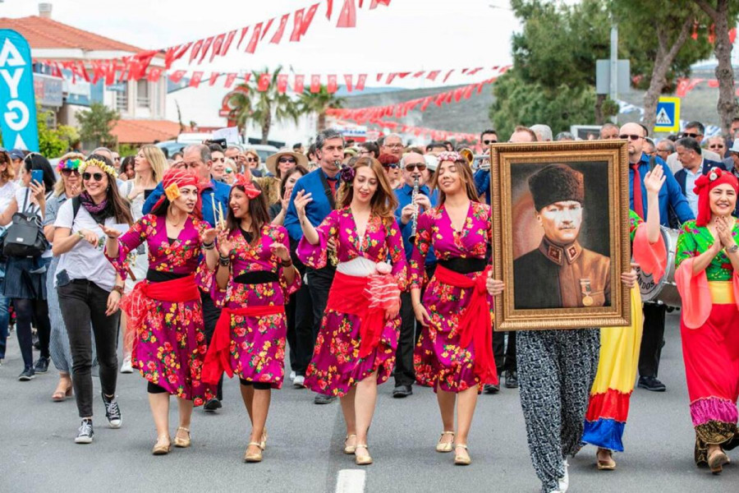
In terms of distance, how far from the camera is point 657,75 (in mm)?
40123

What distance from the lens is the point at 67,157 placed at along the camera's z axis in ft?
47.0

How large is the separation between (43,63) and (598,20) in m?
21.1

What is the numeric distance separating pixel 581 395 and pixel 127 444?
3633 mm

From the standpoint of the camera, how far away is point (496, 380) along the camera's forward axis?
11477 millimetres

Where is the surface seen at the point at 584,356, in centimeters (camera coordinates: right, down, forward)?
(123, 63, 978)

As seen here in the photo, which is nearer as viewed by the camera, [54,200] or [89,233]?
[89,233]

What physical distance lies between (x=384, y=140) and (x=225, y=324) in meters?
7.28

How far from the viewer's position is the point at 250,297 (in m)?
11.3

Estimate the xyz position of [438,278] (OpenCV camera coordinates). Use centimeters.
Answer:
(46, 22, 1137)

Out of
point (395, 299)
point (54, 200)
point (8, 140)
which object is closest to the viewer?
point (395, 299)

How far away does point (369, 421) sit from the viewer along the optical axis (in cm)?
1119

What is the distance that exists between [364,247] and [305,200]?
556mm

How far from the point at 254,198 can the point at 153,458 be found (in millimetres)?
1845

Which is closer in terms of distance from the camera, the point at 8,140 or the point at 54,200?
the point at 54,200

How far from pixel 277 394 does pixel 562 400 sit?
5.49m

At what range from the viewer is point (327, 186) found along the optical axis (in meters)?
14.3

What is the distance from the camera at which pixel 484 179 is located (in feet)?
48.3

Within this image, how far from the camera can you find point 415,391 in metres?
15.3

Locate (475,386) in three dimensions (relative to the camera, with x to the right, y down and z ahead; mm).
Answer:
(693, 919, 11203)

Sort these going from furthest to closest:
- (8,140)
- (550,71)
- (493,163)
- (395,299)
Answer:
(550,71) → (8,140) → (395,299) → (493,163)

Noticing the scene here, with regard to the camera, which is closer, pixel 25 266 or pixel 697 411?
pixel 697 411

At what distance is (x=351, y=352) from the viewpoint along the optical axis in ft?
37.1
